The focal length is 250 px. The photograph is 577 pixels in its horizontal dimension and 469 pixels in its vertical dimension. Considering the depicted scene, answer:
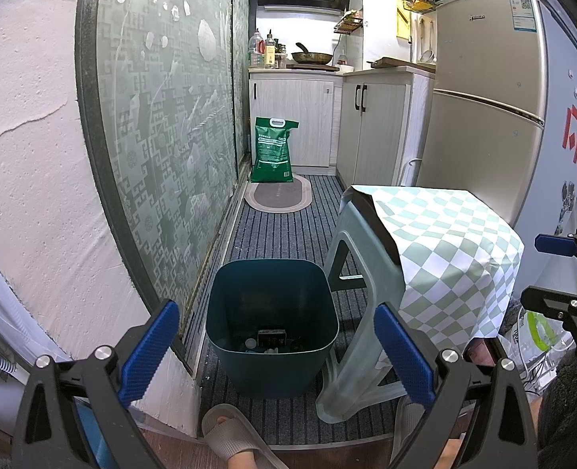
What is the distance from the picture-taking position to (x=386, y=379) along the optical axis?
0.386m

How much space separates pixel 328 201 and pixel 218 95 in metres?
0.841

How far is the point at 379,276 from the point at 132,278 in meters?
0.347

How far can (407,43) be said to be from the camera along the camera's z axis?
1107 mm

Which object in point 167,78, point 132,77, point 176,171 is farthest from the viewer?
point 176,171

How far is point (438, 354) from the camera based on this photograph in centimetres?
6.9

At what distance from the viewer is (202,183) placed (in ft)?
2.184

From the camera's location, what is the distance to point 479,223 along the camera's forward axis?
1.134 ft

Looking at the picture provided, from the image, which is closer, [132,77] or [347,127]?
[132,77]

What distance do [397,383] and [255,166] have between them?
4.624ft

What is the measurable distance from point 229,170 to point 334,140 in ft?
2.830

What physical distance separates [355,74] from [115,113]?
122.2 cm

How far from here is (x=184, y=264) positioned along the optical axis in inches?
21.66

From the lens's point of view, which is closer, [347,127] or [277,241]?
[277,241]

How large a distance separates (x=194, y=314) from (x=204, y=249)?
0.691 ft

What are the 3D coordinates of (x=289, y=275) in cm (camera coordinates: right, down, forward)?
(0.2, 9.0, 53.5)

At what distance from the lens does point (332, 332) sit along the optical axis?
0.404 meters

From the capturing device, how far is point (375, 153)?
92.6cm

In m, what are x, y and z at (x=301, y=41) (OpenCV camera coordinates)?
(0.126, -1.536, 1.497)

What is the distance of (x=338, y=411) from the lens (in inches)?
16.88

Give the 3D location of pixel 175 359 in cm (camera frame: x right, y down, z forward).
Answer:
(-20.3, 23.0, 37.0)

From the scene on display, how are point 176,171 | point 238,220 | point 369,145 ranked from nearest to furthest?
1. point 176,171
2. point 369,145
3. point 238,220

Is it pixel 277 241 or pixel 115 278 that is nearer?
pixel 115 278
